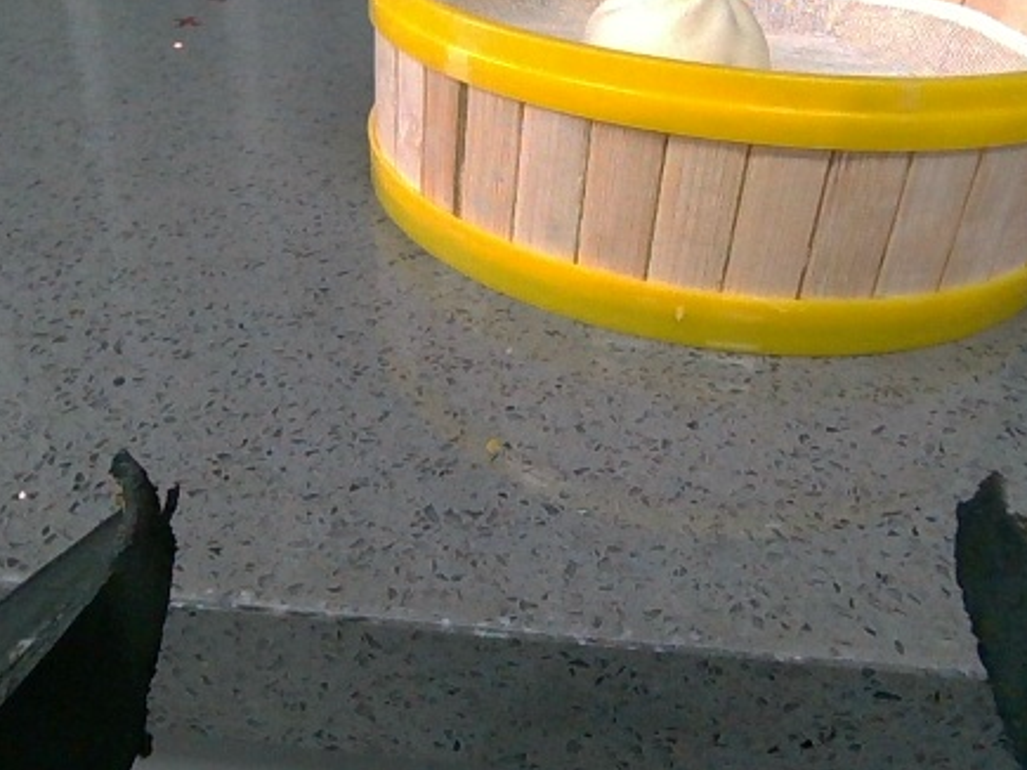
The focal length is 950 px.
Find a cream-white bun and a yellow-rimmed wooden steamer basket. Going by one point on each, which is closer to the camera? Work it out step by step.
Cream-white bun: pixel (678, 15), depth ≈ 27.1 cm
Yellow-rimmed wooden steamer basket: pixel (733, 201), depth ≈ 21.0 cm
Compare the depths: 21.0 < 27.1
Closer to the camera: yellow-rimmed wooden steamer basket
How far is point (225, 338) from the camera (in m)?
0.225
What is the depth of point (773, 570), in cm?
17.1
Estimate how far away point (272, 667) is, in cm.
16.6
